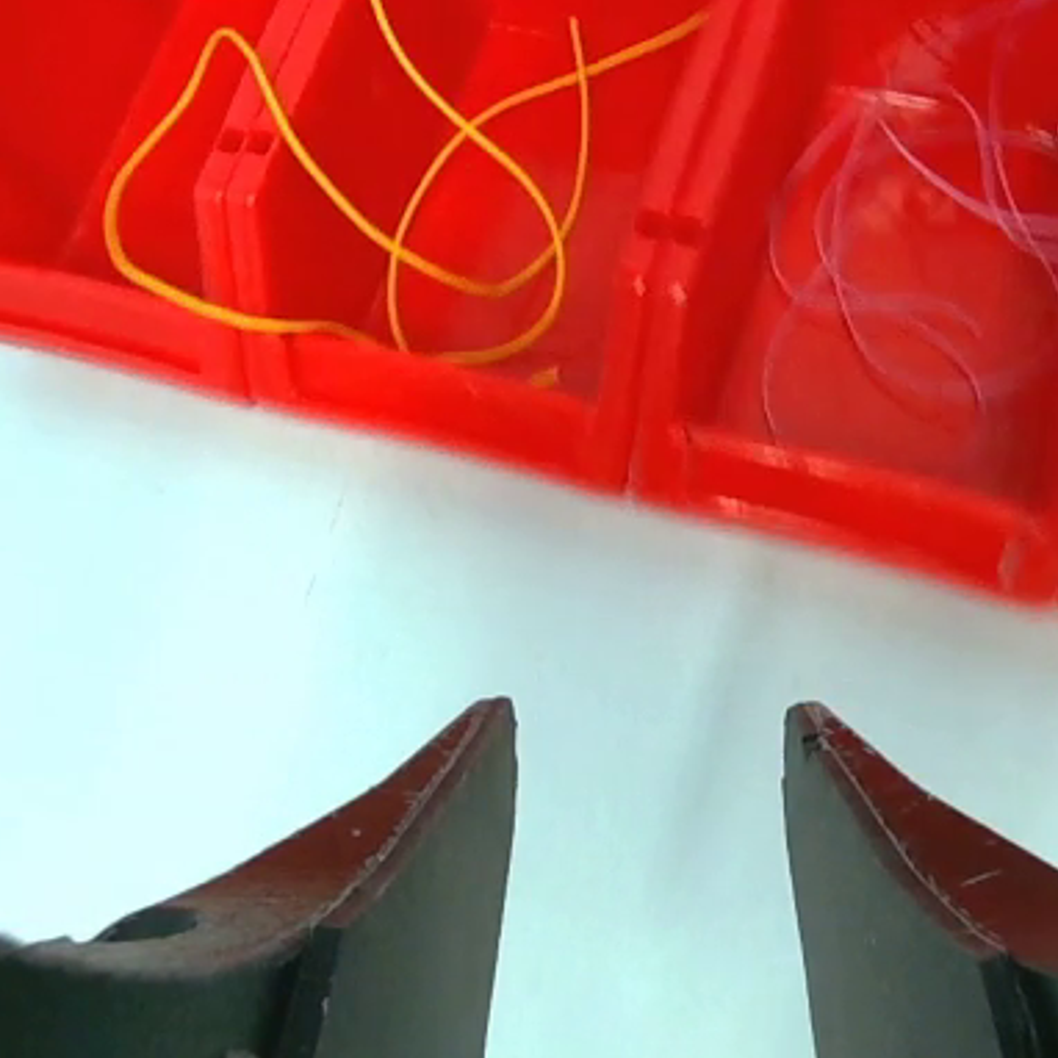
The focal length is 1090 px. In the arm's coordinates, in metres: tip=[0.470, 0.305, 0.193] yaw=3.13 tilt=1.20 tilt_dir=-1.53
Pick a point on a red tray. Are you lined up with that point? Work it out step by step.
Red tray: pixel (48, 42)
Going straight down, the gripper lands at: (733, 841)
Error right in the image ≈ -0.214 m
Error up in the image ≈ 0.256 m
Image right, in the arm's axes = (cos(yaw), sin(yaw)) = (cos(3.13), sin(3.13)) = (-1.000, 0.012)
Image up, in the arm's axes = (-sin(yaw), cos(yaw)) = (-0.012, -1.000)
Move = error right × image right + error up × image up = -0.214 × (-1.000, 0.012) + 0.256 × (-0.012, -1.000) = (0.211, -0.259) m
Target = tip + move = (0.470, 0.305) + (0.211, -0.259) = (0.681, 0.046) m
Length of the move = √(0.211² + (-0.259)²) = 0.334 m
Lined up (within 0.02 m)? 0.334 ≥ 0.02, so no
